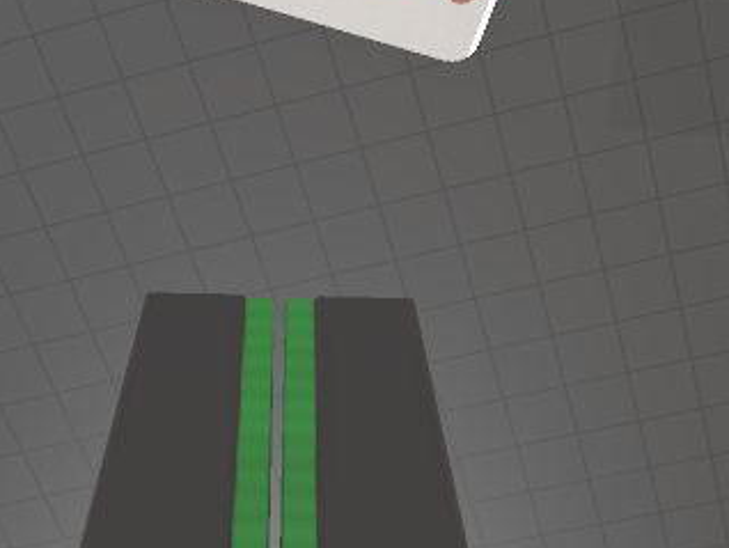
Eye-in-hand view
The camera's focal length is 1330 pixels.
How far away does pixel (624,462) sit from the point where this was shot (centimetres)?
19 cm.

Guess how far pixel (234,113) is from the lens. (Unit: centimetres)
16 cm.

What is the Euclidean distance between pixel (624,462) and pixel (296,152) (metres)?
0.07 m.

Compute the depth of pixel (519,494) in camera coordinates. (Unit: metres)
0.19 m.

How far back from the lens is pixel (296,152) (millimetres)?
165 mm.

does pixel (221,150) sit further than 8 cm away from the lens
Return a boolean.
True

